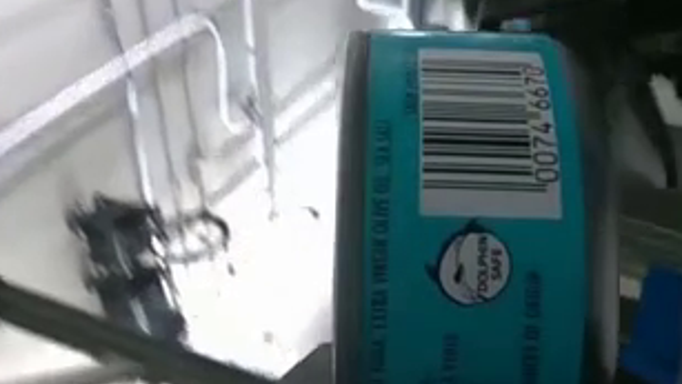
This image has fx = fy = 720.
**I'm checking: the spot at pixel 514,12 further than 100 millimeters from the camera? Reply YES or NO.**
YES.

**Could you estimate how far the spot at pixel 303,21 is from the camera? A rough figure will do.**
396 centimeters.

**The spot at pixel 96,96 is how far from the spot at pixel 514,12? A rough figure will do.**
271 centimeters.

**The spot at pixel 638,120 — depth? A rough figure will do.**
26 centimeters.

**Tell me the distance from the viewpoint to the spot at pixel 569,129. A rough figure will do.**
9 centimeters.

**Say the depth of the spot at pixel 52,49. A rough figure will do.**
264 centimeters.

